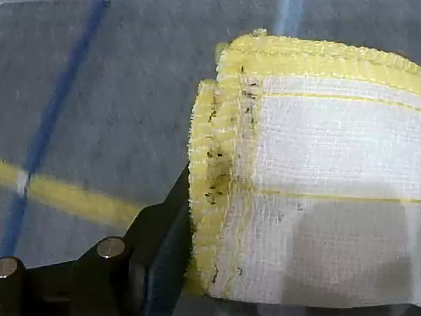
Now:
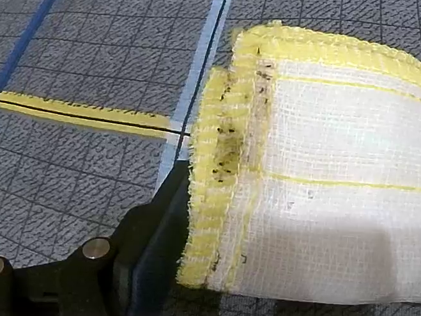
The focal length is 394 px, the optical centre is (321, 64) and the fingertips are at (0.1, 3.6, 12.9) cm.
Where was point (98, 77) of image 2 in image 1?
[142, 169]
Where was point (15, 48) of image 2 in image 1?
[42, 123]
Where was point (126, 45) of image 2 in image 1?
[169, 130]
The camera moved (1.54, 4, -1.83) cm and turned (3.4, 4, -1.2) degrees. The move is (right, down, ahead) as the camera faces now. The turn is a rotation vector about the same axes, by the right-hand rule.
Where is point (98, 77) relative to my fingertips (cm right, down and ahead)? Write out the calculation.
Same point in image 1: (142, 169)
Lens distortion: too large to triangulate
Estimated depth ~ 14.3 cm
Right of the camera ~ -9.1 cm
Down from the camera ~ 0.5 cm
From the fingertips = (right, down, depth) - fingertips = (-9.1, 0.5, 14.3) - (0.1, 3.6, 12.9) = (-9.2, -3.1, 1.4) cm
Would closing now pinch that exact spot? no
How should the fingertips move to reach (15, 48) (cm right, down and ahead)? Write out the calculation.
Same point in image 1: (42, 123)
Lens distortion: too large to triangulate
Estimated depth ~ 15.3 cm
Right of the camera ~ -15.3 cm
Down from the camera ~ -0.8 cm
From the fingertips = (right, down, depth) - fingertips = (-15.3, -0.8, 15.3) - (0.1, 3.6, 12.9) = (-15.4, -4.4, 2.4) cm
Would closing now pinch that exact spot? no
